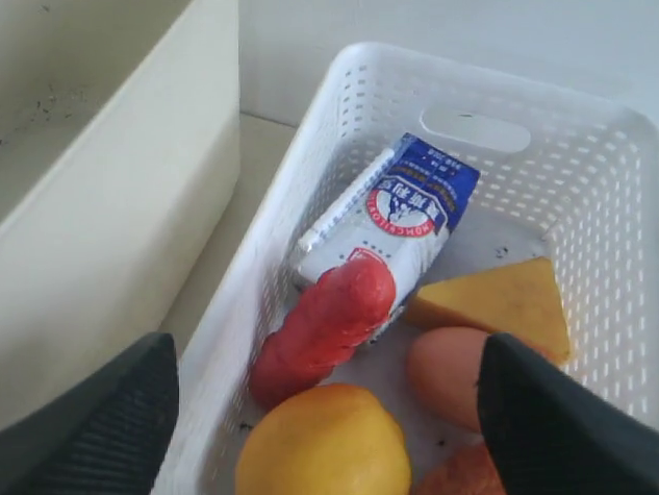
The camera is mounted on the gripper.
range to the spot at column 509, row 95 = 232mm
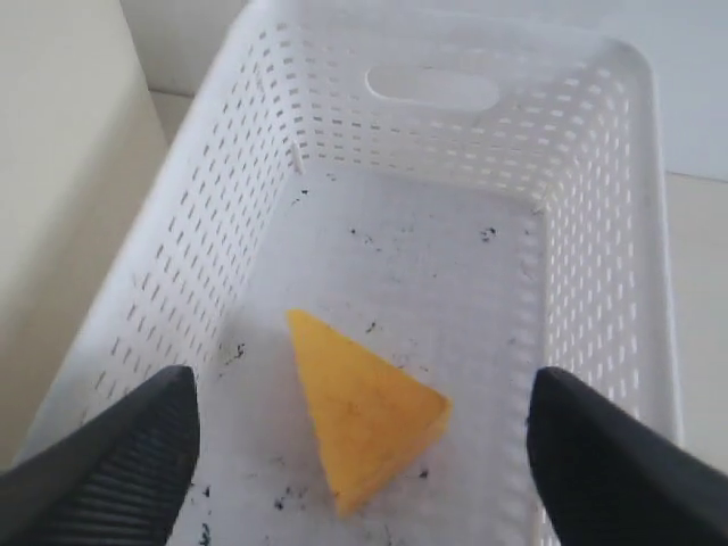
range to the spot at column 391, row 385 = 188mm
